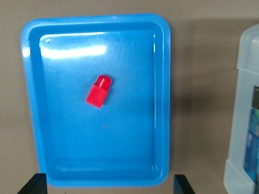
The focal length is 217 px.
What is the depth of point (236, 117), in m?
0.42
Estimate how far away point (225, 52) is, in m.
0.40
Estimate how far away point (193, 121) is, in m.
0.44
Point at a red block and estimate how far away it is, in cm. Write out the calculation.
Location: (100, 91)
Endpoints: (92, 105), (106, 75)
Apparent size = sqrt((106 - 92)^2 + (105 - 75)^2) = 33 px
Real size ≈ 6.1 cm
Distance from the camera = focal length * real size / apparent size = 217 * 6.1 / 33 = 40.1 cm
